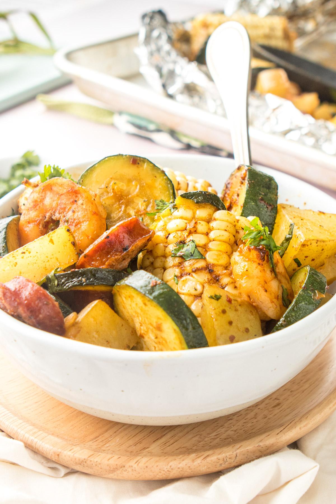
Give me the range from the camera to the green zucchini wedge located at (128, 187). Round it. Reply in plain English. Measured from the camera, the green zucchini wedge located at (128, 187) is 0.37 m away.
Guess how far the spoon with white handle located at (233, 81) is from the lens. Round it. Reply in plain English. In this image, the depth of the spoon with white handle located at (233, 81) is roughly 0.42 m.
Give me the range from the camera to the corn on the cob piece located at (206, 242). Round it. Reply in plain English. The corn on the cob piece located at (206, 242) sits 0.33 m from the camera.
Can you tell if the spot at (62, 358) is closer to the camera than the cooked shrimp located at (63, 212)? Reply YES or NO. YES
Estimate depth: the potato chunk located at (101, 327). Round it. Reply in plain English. From where the picture was taken, the potato chunk located at (101, 327) is about 0.31 m away.
